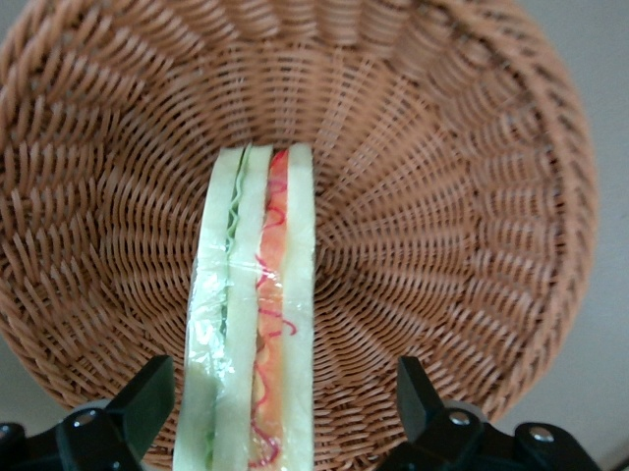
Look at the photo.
[request] Depth reading at the spot at (377, 412)? Answer in centimeters. Digits only.
[reply] 24.6
[request] So how far is the basket weave seen at (443, 216) from the sandwich seen at (257, 324)? Answer in centimeters. Digits only.
[reply] 12.5
[request] What is the distance between the camera and the basket weave seen at (443, 216)? Answer in centimeters. Digits only.
[reply] 21.6
[request] please estimate depth for the spot at (459, 69)
Answer in centimeters. Digits only.
[reply] 16.9
[request] Where along the depth axis is the sandwich seen at (257, 324), counting from the camera? Answer in centimeters. Digits only.
[reply] 15.1
[request] The spot at (114, 413) is how far from the camera? Answer in centimeters. Digits only.
[reply] 11.2
